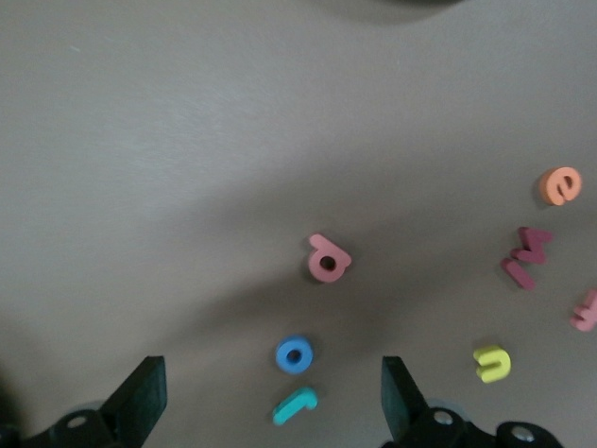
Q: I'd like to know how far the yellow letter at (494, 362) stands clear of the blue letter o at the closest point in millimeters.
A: 122
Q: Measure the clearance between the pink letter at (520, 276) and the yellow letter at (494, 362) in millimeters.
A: 47
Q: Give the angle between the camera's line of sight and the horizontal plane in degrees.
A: 79
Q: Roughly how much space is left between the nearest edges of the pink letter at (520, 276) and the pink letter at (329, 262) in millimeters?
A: 114
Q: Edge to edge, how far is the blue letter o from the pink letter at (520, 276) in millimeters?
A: 149
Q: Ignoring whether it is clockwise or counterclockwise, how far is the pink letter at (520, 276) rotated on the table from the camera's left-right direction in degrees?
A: 42
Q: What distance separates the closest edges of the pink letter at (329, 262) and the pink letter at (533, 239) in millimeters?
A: 119
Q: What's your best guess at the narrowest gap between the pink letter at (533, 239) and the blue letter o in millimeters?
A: 158
